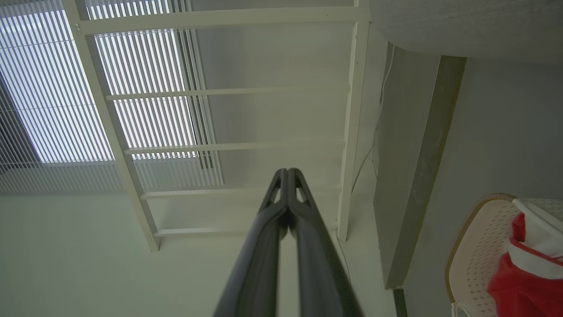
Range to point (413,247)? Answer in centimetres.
Its depth is about 77.7 centimeters.
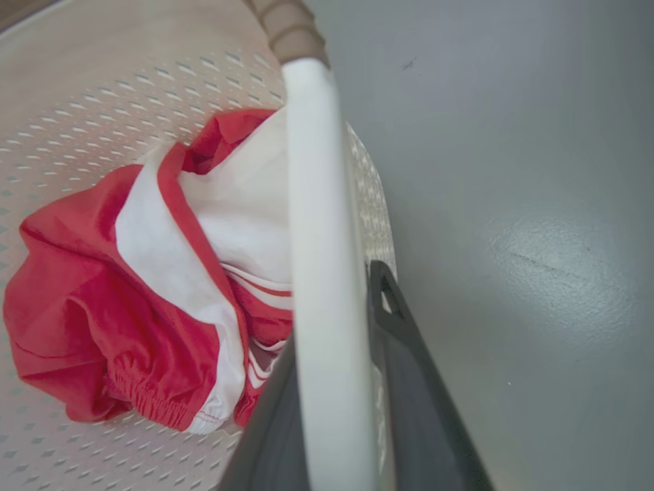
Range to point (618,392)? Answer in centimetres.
Its depth is about 17.4 centimeters.
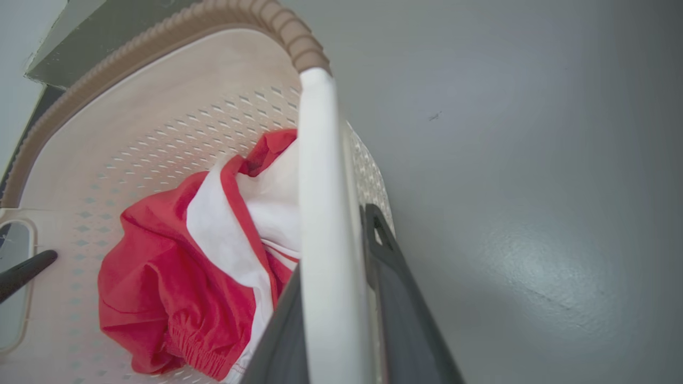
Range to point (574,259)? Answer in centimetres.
Its depth is about 16.7 centimeters.
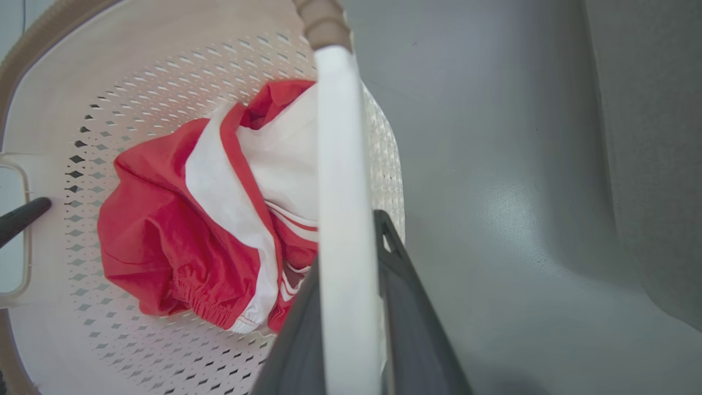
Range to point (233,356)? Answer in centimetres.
Its depth is about 19.8 centimeters.
